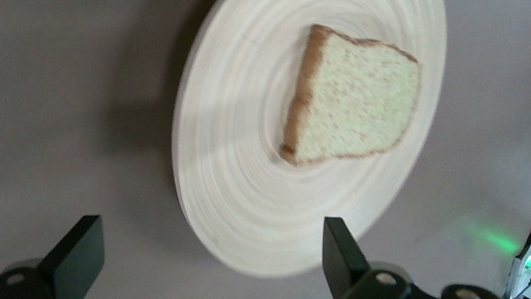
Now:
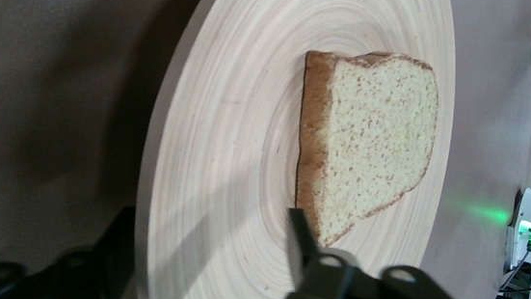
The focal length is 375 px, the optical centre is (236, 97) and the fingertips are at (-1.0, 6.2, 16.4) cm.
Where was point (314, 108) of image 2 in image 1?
[308, 63]
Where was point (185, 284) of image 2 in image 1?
[199, 153]
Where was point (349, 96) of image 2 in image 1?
[336, 61]
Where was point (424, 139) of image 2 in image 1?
[401, 115]
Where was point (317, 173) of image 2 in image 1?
[302, 108]
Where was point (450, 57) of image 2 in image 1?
[440, 58]
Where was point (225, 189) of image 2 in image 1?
[235, 98]
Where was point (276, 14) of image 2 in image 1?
out of view
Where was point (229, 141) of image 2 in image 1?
[245, 65]
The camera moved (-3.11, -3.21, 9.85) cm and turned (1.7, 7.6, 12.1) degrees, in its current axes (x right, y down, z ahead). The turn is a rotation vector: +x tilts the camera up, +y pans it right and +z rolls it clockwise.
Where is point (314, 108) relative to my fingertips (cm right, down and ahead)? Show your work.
Same point in image 1: (308, 63)
Lens distortion: small
Without the rotation = (308, 63) rotated by (-1.7, -7.6, -12.1) degrees = (250, 66)
Parallax in x = 250 - 314 = -64 px
Pixels from centre = 250 - 236 = 14 px
Depth = (focal length * move right - pixels from centre * move ahead) / parallax = (375 * (-3.11) - 14 * 9.85) / (-64) = (-1166.25 - 137.9) / (-64) = -1304.15 / (-64) = 20.4 cm
Right of the camera = (x - centre x) * depth / focal length = (314 - 236) * 20.4 / 375 = 4.2 cm
Down from the camera = (y - centre y) * depth / focal length = (108 - 97) * 20.4 / 375 = 0.6 cm
Offset = (right, down, depth) - fingertips = (4.2, 0.6, 20.4) - (-1.0, 6.2, 16.4) = (5.2, -5.6, 4.0) cm
Between the fingers? no
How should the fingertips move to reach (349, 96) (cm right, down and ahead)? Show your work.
Same point in image 1: (336, 61)
Lens distortion: small
Without the rotation = (336, 61) rotated by (-1.7, -7.6, -12.1) degrees = (276, 58)
Parallax in x = 276 - 349 = -73 px
Pixels from centre = 276 - 236 = 40 px
Depth = (focal length * move right - pixels from centre * move ahead) / parallax = (375 * (-3.11) - 40 * 9.85) / (-73) = (-1166.25 - 394) / (-73) = -1560.25 / (-73) = 21.4 cm
Right of the camera = (x - centre x) * depth / focal length = (349 - 236) * 21.4 / 375 = 6.4 cm
Down from the camera = (y - centre y) * depth / focal length = (96 - 97) * 21.4 / 375 = -0.1 cm
Offset = (right, down, depth) - fingertips = (6.4, -0.1, 21.4) - (-1.0, 6.2, 16.4) = (7.4, -6.3, 5.0) cm
Between the fingers? no
